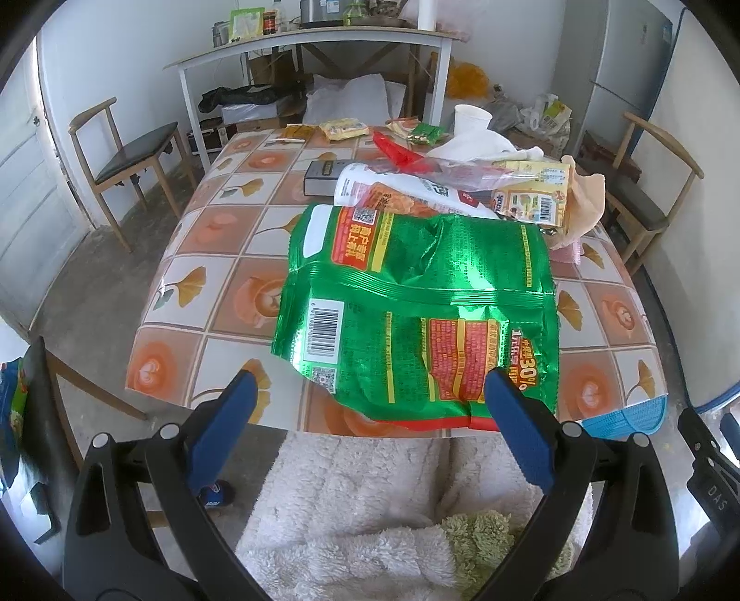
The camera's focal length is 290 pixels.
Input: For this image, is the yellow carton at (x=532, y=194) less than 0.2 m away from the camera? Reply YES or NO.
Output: NO
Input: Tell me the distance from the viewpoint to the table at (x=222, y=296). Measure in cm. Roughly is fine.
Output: ~25 cm
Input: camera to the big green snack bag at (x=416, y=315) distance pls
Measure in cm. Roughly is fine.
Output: ~21 cm
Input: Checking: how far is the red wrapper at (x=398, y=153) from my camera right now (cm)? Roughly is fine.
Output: ~33 cm
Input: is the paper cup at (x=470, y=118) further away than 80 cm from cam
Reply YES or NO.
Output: NO
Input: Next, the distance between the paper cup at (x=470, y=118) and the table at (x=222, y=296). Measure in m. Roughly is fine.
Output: ~0.49 m
